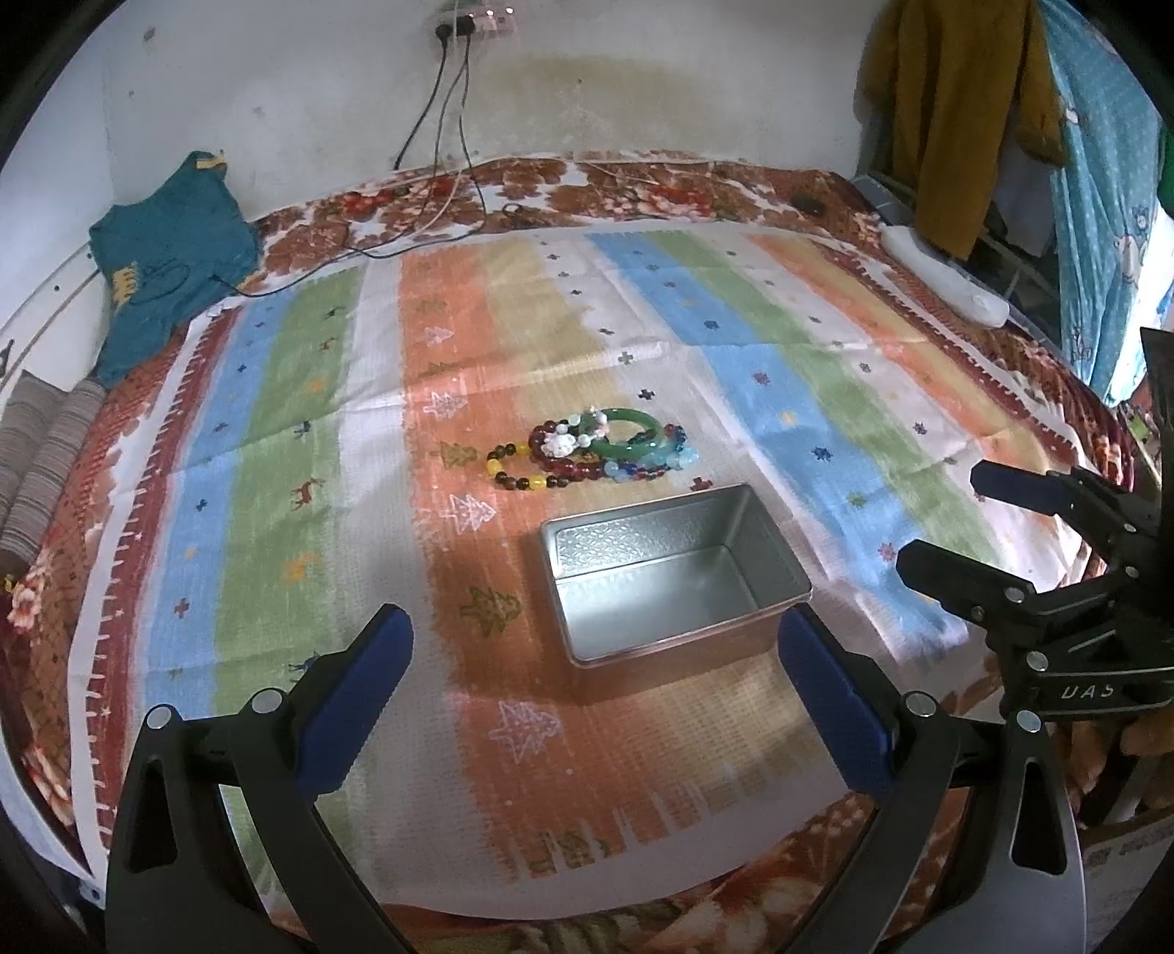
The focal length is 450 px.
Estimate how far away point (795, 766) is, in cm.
20.9
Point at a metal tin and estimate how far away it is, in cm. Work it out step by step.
Location: (662, 591)
Edge pixels: (660, 500), (700, 671)
Span in pixels = √((700 - 660)² + (671 - 500)²) = 176 px
Real span ≈ 10.8 cm
Distance from the camera = focal length · real span / span in pixels = 450 · 10.8 / 176 = 27.6 cm
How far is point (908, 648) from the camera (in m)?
0.257
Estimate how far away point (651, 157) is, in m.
0.907
